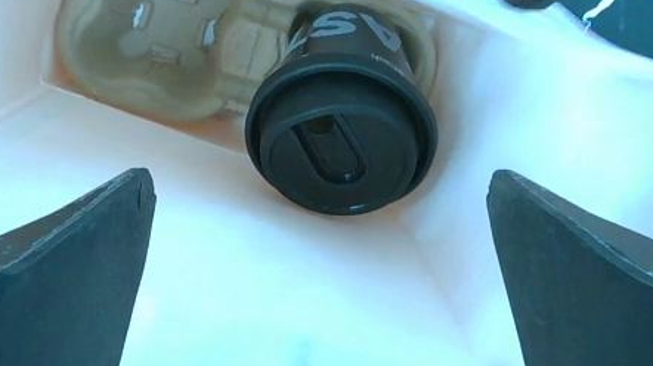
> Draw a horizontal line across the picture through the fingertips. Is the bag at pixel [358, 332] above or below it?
below
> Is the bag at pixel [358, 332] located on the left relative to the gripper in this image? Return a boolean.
false
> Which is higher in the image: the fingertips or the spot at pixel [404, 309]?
the fingertips
